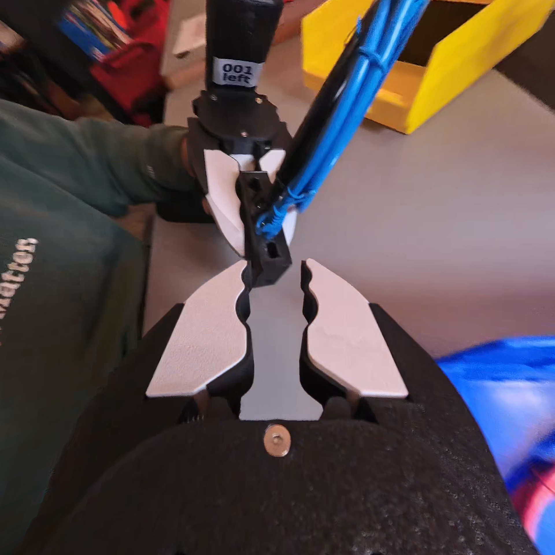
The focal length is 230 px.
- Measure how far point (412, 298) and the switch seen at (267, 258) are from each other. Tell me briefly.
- The distance is about 15.8 centimetres.
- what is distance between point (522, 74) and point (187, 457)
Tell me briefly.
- approx 54.6 centimetres
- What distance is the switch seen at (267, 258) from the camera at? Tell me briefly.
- Maybe 16.9 centimetres.
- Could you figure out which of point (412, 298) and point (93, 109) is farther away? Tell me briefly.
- Probably point (93, 109).
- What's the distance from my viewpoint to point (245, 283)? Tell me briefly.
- Point (245, 283) sits about 11.1 centimetres away.
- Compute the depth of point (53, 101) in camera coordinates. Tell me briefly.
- Maybe 247.5 centimetres.
